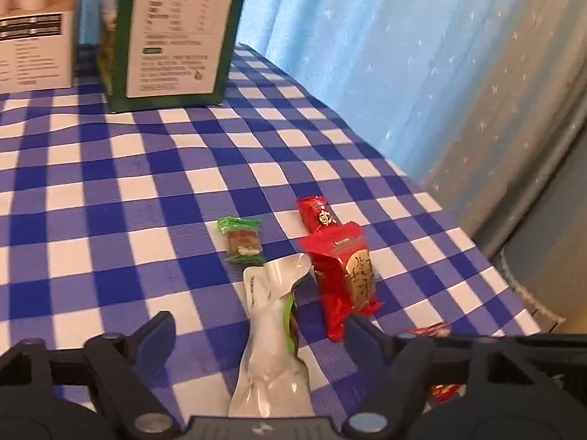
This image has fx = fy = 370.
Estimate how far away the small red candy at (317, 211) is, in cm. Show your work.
Actual span ≈ 2.4 cm
Edge pixels: (301, 217), (331, 207)
Span in the image = √((331 - 301)² + (217 - 207)²) = 32 px
Distance = focal length · actual span / span in the image = 370 · 2.4 / 32 = 27.8 cm
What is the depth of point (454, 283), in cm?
27.9
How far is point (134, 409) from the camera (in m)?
0.06
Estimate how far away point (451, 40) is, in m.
0.68
